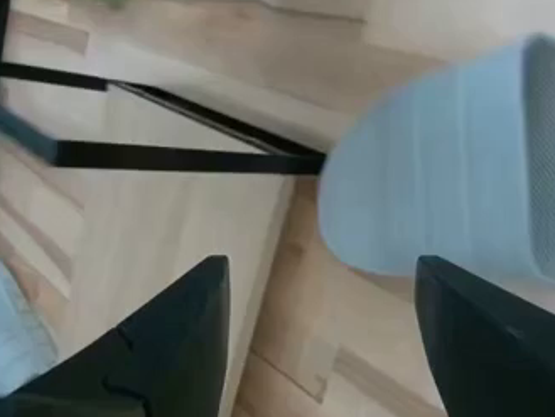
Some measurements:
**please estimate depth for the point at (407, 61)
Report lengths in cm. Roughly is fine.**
I'd say 30 cm.

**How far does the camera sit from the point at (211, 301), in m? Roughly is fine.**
The point at (211, 301) sits about 0.08 m away.

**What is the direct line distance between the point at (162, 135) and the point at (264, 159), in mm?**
~123 mm

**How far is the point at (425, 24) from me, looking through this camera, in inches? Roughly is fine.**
Maybe 12 in.

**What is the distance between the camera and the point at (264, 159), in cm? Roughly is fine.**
The point at (264, 159) sits about 29 cm away.

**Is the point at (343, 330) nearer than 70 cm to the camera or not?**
Yes.

